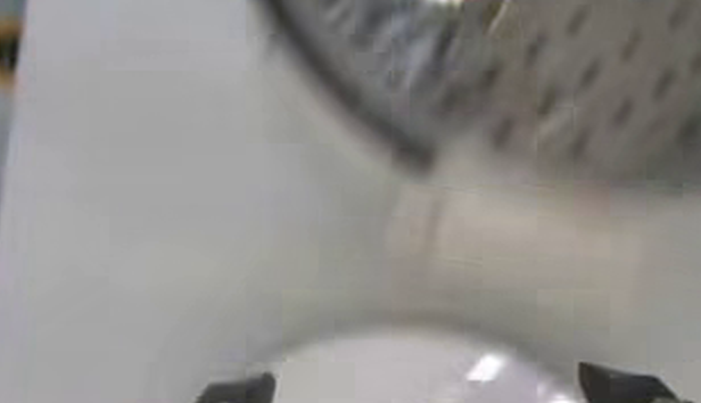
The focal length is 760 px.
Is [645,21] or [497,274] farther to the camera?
[497,274]

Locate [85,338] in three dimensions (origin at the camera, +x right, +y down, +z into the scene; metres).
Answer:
(-0.148, 0.077, 0.434)

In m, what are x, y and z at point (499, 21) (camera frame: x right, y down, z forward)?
(0.064, -0.077, 0.322)

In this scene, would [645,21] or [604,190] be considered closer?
[604,190]

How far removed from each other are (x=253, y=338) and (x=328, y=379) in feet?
0.164

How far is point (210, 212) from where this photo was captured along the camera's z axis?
1.462 feet

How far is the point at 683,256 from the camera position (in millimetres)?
472

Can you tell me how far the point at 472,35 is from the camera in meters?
0.319

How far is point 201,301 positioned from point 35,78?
0.159 meters

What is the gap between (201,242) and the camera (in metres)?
0.444

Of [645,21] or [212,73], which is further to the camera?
[212,73]

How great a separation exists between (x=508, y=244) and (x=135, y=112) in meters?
0.236

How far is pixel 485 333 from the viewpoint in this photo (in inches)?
17.93

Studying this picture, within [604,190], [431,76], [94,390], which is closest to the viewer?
[604,190]

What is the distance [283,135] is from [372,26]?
15.1cm

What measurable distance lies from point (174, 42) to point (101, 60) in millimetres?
43

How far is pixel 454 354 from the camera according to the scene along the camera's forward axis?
442 mm

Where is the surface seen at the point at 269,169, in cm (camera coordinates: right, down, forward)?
(-4.7, -1.9, 45.1)

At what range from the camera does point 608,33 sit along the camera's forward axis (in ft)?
1.072

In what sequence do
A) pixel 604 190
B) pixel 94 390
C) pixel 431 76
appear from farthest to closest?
pixel 94 390 > pixel 431 76 > pixel 604 190

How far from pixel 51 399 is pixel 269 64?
227 millimetres

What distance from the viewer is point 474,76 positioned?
31.7cm

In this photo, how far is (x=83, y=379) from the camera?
43.2cm
